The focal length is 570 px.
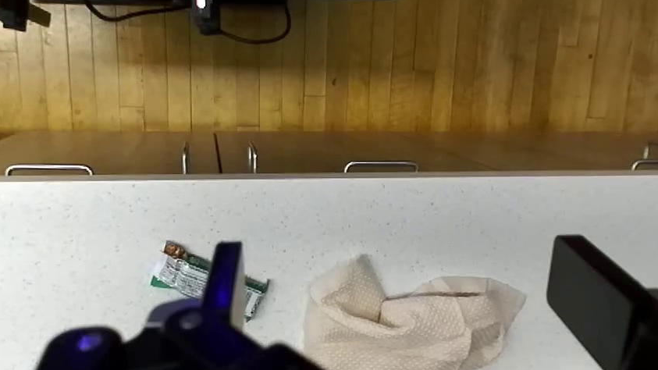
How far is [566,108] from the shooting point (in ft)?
5.394

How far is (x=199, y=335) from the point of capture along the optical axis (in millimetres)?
106

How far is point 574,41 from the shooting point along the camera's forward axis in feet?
5.272

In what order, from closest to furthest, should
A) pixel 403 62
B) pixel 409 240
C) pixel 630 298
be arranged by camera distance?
pixel 630 298
pixel 409 240
pixel 403 62

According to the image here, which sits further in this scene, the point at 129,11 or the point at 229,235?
the point at 129,11

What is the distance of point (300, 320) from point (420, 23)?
1.046m

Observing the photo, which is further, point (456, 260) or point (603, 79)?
point (603, 79)

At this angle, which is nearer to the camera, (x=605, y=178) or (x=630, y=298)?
(x=630, y=298)

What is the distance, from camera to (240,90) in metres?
1.445

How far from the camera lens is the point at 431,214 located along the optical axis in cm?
68.2

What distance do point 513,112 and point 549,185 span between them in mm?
963

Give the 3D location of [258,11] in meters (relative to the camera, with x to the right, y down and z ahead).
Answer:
(-0.175, -0.429, 1.408)

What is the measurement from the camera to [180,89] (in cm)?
141.4

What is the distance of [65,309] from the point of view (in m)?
0.617

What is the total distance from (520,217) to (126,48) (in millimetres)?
1047

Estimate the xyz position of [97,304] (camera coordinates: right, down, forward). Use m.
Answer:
(-0.261, 0.134, 0.623)

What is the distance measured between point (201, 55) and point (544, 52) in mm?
918

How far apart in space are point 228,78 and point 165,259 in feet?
2.908

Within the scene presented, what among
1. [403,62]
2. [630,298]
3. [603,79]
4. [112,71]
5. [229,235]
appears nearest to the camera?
[630,298]

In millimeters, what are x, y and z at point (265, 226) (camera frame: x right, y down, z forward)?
(-73, 48, 646)

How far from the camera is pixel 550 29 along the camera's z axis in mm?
1584

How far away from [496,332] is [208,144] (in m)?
0.536

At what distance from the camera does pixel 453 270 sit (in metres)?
0.705
